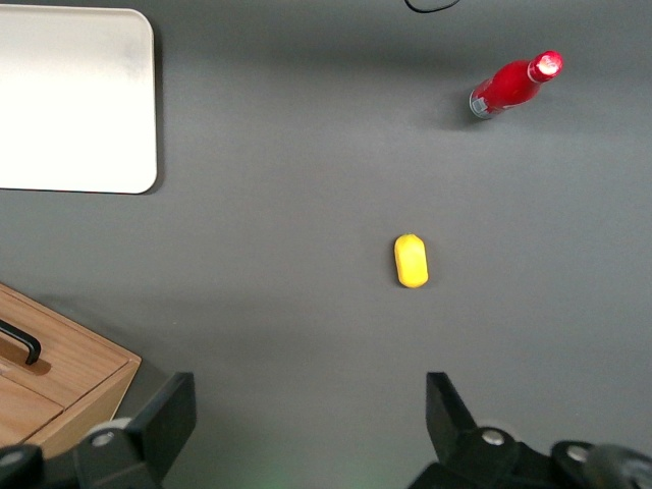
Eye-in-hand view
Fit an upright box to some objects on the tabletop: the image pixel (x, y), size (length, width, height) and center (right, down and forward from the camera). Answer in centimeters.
- red bottle: [518, 82]; [4.5, 4.3, 18.4]; [22.3, -19.2, 49.2] cm
- yellow block: [410, 252]; [7.7, 4.3, 4.6]; [12.7, 2.3, 59.7] cm

